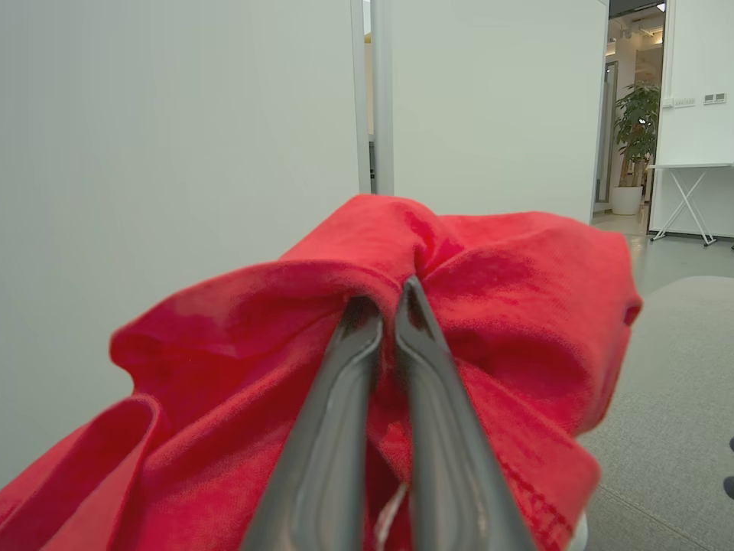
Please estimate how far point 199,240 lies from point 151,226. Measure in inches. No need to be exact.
3 in or so.
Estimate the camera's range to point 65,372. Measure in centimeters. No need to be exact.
Approximately 49 cm.
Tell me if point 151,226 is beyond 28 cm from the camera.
yep
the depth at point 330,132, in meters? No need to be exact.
It's roughly 0.67 m from the lens.
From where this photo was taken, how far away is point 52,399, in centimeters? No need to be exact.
The camera is 49 cm from point 52,399.
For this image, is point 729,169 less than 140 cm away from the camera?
nope
